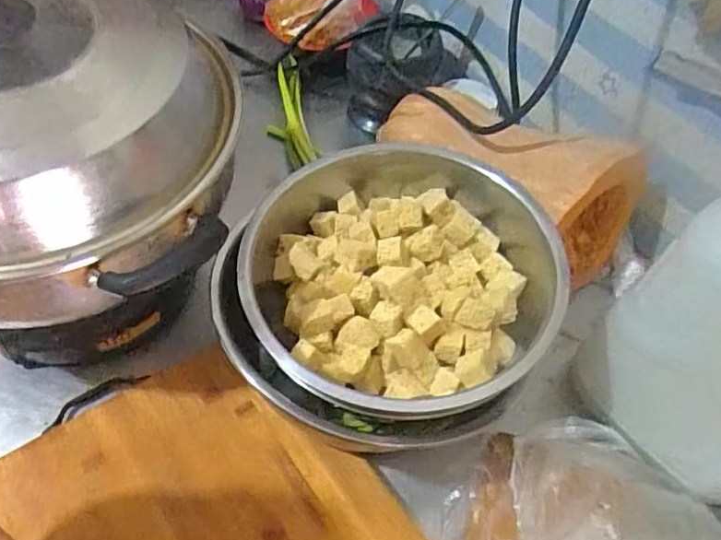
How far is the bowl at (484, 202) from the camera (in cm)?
53.6
